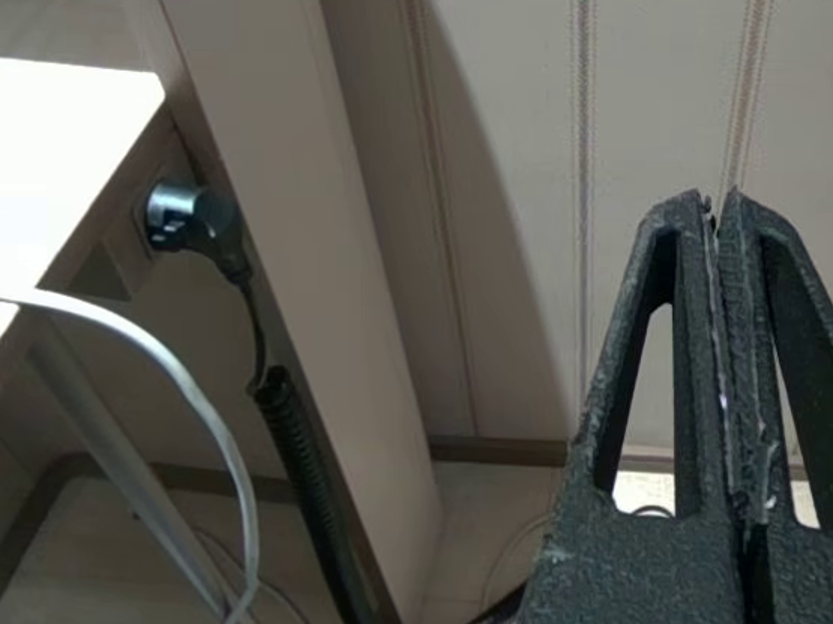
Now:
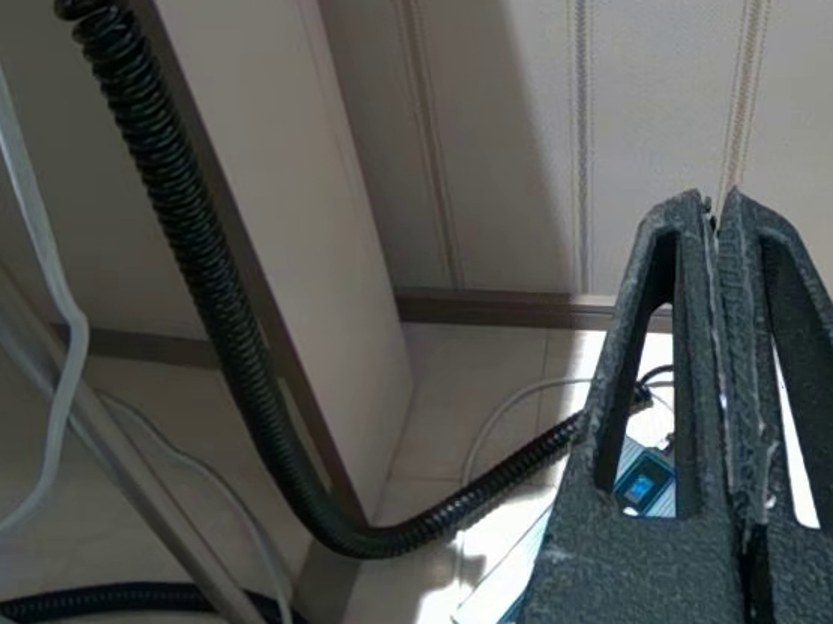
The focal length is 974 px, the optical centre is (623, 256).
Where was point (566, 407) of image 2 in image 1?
hidden
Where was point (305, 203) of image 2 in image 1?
[371, 422]
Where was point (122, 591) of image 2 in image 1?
out of view
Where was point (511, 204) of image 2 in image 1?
[524, 377]
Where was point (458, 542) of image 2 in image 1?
out of view
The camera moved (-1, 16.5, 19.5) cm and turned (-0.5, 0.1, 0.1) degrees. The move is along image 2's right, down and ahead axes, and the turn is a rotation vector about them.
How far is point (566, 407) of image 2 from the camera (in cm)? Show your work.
In image 1: hidden, so can't triangulate
Depth by eye ≈ 89.5 cm
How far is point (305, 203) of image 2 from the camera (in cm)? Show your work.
In image 1: (371, 422)
Lens distortion: small
With the camera's turn undone = (371, 422) rotated by (0.5, -0.1, -0.1) degrees = (370, 414)
Shift in y = 414 - 203 = 211 px
Pixels from centre = 414 - 256 = 158 px
Depth = (focal length × move down - pixels from centre × move ahead) / shift = (974 × 16.5 - 158 × 19.5) / 211 = (16071 - 3081) / 211 = 12990 / 211 = 61.6 cm
